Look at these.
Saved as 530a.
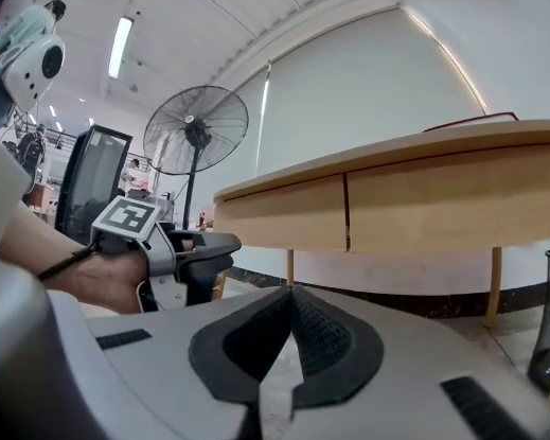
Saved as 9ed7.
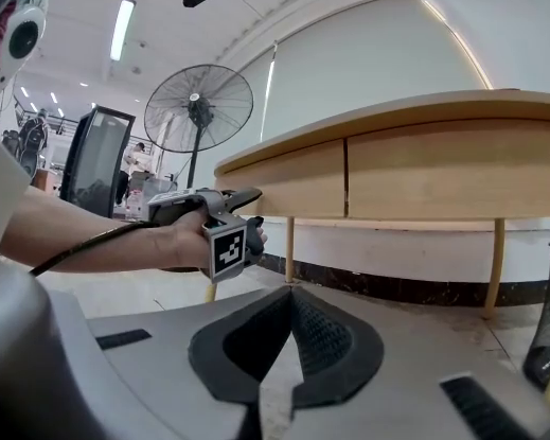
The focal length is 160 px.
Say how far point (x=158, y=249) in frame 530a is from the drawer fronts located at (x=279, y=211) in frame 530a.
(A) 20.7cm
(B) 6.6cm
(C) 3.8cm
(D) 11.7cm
(A) 20.7cm

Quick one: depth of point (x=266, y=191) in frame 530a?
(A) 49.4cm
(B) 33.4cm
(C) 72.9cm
(B) 33.4cm

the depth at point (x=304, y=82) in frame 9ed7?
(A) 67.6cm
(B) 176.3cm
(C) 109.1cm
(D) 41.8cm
(C) 109.1cm

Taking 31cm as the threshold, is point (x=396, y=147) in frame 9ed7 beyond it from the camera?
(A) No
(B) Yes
(A) No

